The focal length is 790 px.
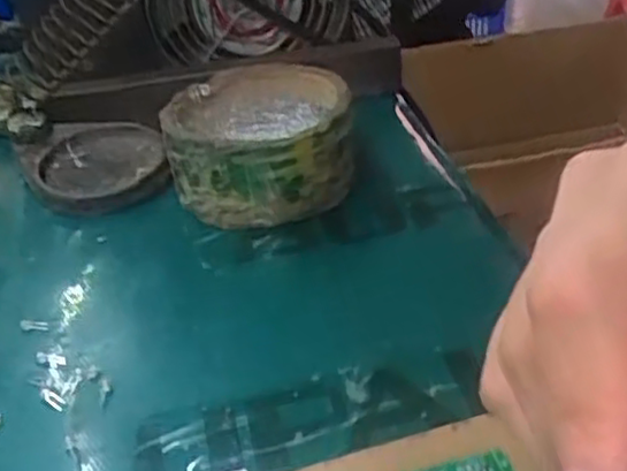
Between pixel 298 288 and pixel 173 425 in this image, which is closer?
pixel 173 425

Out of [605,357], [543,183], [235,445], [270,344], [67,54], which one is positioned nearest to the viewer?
[605,357]

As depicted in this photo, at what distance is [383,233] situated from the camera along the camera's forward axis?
35.5 cm

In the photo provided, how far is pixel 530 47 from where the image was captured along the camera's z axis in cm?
100.9

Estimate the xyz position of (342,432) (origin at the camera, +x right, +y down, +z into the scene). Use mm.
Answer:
(10, 65, 262)

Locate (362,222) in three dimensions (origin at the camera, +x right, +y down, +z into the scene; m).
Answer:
(0.023, -0.006, 0.361)

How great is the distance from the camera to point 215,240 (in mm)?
358

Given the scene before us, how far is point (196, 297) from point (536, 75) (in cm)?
81.0

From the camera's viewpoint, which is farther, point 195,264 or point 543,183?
point 543,183

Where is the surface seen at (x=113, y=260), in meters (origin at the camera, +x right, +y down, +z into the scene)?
(-0.088, 0.011, 0.347)

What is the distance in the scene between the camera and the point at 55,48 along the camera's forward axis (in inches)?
15.45

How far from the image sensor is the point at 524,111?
3.472ft

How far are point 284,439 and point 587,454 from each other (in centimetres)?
13.7

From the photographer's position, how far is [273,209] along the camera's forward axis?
1.171ft

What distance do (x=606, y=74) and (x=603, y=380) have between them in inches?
41.46

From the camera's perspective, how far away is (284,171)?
1.138 feet

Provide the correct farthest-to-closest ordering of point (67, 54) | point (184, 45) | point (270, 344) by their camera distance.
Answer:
point (184, 45), point (67, 54), point (270, 344)

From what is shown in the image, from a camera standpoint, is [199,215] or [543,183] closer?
[199,215]

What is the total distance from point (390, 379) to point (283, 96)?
0.602ft

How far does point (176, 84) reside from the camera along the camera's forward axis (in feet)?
1.409

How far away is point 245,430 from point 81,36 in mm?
228

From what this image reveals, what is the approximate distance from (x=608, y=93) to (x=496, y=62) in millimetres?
223

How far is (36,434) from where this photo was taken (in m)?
0.269
